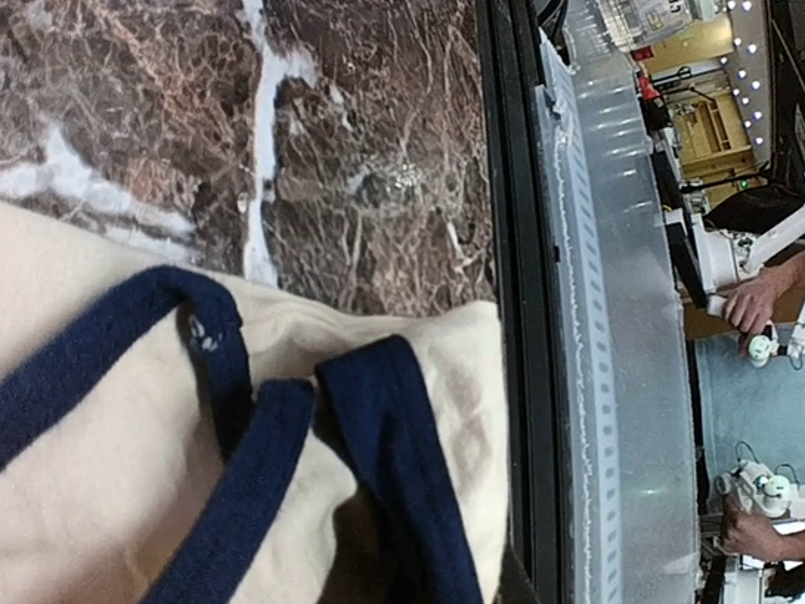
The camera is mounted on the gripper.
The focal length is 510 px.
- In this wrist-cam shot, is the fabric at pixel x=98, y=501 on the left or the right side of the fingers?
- Left
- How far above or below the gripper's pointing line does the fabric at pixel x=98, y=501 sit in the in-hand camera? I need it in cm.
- Up: 4 cm
